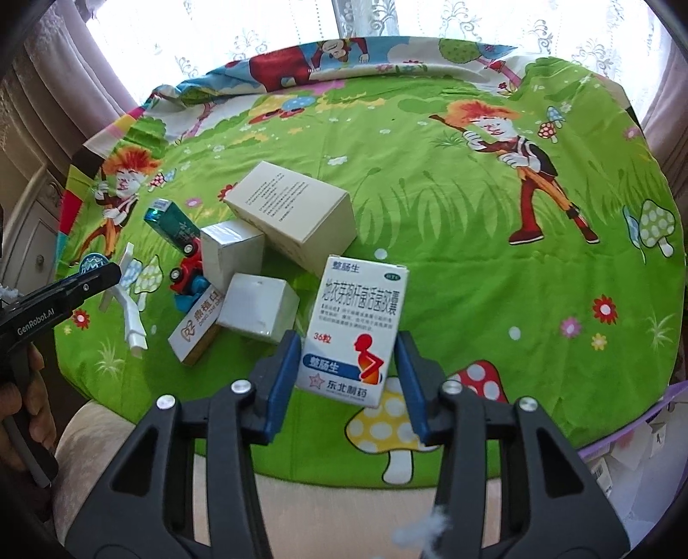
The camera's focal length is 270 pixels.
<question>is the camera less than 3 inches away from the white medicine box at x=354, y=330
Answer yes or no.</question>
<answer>No</answer>
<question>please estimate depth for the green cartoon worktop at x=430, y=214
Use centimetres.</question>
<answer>21.8 centimetres</answer>
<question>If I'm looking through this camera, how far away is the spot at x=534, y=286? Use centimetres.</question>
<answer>17.3 centimetres</answer>
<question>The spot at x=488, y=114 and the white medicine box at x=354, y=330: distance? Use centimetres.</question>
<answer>35.5 centimetres</answer>
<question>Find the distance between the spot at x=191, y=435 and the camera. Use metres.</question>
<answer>0.063 metres</answer>
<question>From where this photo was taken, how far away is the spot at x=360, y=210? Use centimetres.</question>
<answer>23.0 centimetres</answer>
